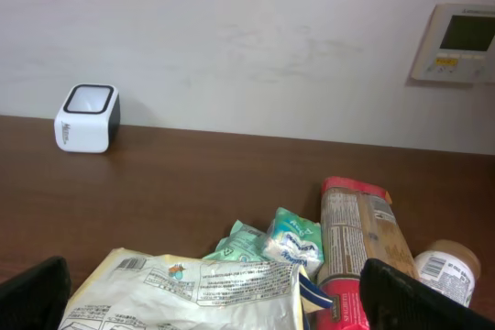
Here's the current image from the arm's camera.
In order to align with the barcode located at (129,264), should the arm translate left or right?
Left.

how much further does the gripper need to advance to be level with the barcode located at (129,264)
0.137m.

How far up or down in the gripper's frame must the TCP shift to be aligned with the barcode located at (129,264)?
Down: 0.126m.

